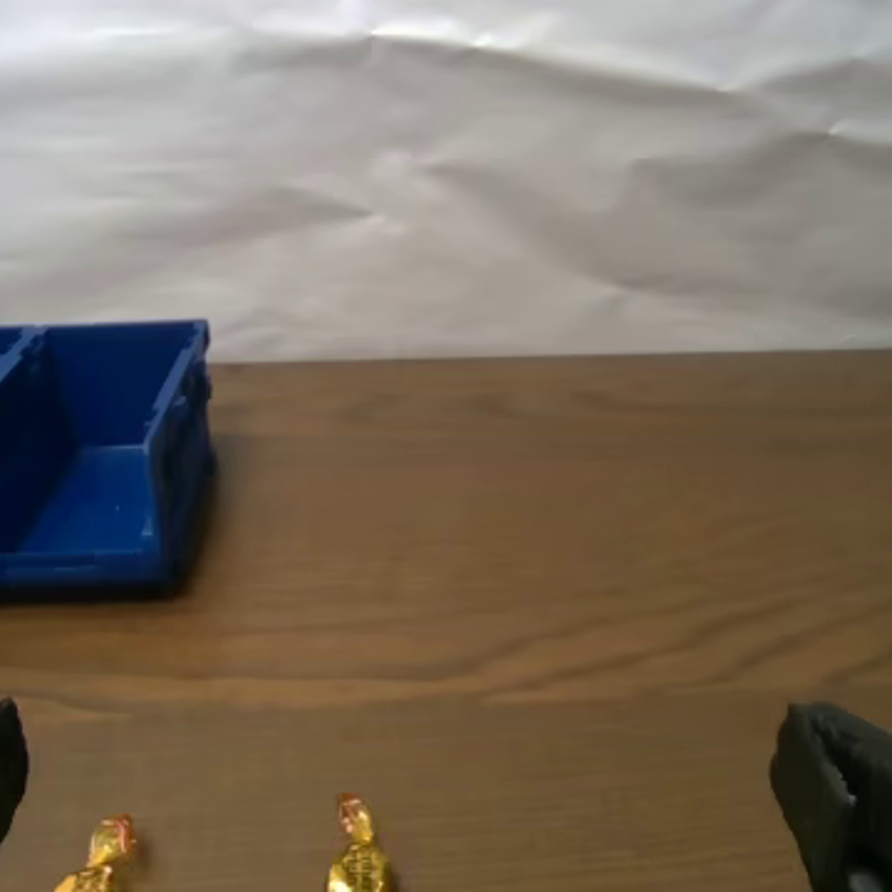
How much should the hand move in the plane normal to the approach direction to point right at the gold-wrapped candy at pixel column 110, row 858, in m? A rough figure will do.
left by 0.10 and down by 0.16
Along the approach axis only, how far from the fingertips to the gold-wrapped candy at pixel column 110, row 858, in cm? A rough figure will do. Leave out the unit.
9
